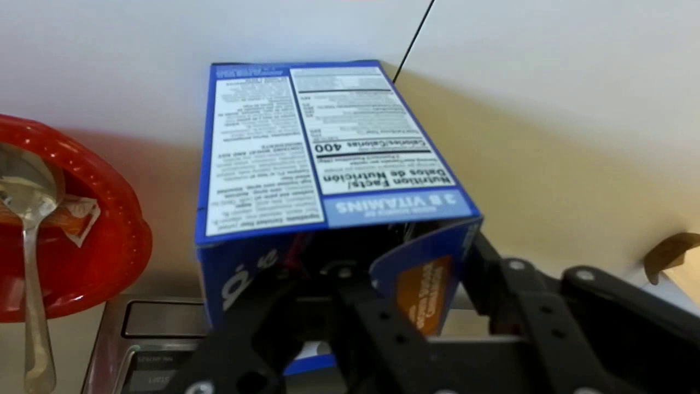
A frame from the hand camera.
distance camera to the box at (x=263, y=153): 147mm
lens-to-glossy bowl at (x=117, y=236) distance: 227mm
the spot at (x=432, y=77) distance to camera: 254mm
